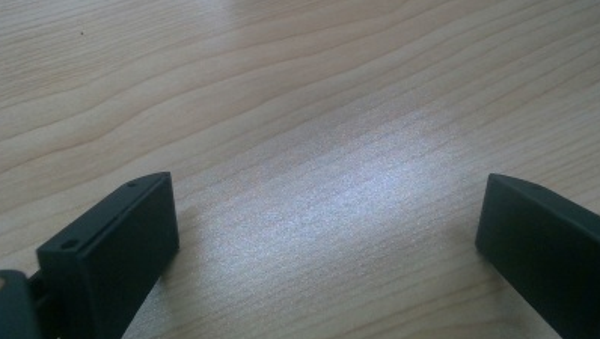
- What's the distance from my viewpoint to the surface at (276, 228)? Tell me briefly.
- I'd estimate 10.2 centimetres.
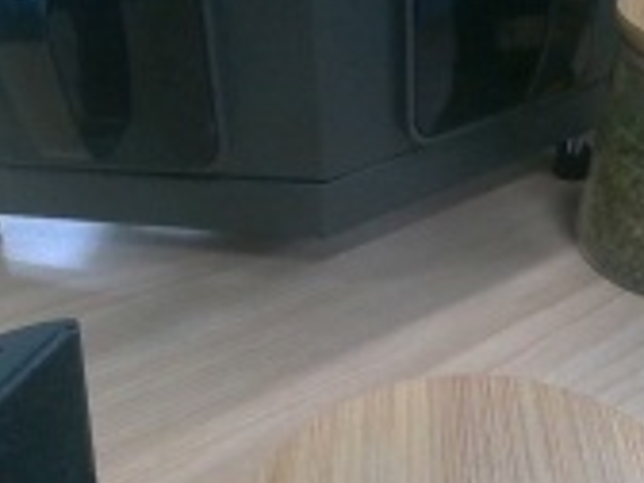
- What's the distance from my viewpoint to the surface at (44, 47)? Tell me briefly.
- I'd estimate 22.1 centimetres.
